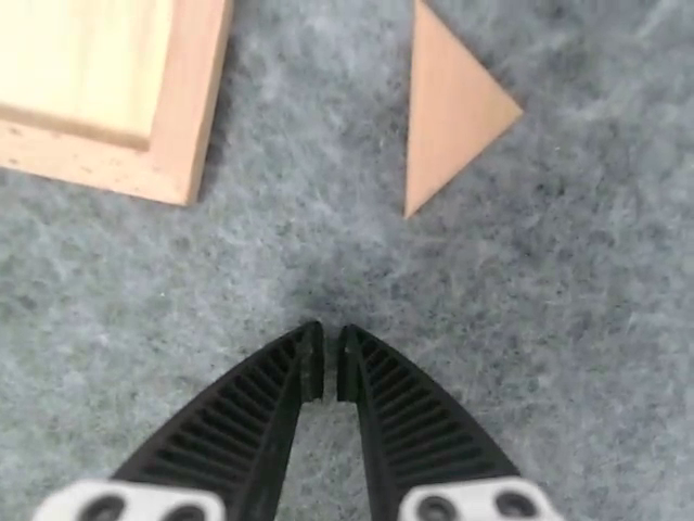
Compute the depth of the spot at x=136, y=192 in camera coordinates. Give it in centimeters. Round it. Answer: around 10 centimeters
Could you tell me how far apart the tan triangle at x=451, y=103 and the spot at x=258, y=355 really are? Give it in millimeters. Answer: around 70 millimeters
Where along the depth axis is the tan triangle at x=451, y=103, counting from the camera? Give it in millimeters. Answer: around 109 millimeters
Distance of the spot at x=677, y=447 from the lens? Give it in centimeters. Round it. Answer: around 14 centimeters
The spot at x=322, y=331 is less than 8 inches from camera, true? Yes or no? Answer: yes
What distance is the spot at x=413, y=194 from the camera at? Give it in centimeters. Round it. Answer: around 11 centimeters
